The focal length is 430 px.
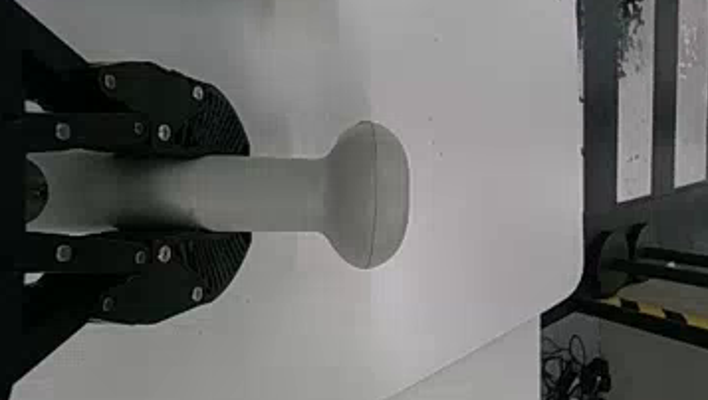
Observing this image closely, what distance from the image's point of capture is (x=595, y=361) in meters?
1.995

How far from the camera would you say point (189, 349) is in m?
0.249

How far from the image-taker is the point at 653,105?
87.02 inches

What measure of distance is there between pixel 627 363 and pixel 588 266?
0.487m

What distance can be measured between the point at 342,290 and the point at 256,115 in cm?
13.0

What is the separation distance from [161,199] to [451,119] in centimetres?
23.3

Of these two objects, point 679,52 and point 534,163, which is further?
point 679,52

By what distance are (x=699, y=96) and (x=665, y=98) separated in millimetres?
526

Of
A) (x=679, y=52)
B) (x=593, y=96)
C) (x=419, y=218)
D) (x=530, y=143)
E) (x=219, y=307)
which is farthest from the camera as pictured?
(x=679, y=52)

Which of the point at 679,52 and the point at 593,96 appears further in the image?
the point at 679,52

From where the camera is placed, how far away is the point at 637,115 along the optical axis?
210.9cm

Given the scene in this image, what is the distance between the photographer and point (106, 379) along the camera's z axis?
22.8 cm

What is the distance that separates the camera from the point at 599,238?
198.2 centimetres

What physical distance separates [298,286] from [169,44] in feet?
0.521

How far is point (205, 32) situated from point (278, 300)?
0.533 feet

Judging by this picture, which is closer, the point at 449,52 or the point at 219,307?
the point at 219,307

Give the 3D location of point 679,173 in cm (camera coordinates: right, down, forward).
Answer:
(199.0, -16.3, 247.2)

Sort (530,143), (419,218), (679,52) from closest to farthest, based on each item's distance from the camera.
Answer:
(419,218), (530,143), (679,52)

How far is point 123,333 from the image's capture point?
0.230 meters

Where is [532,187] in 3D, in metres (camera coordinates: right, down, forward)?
(0.176, -0.013, 0.412)

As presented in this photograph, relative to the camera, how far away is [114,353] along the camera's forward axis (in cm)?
22.9

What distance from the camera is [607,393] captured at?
2001 millimetres

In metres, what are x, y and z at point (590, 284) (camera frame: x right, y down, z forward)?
(1.124, 0.402, 1.973)
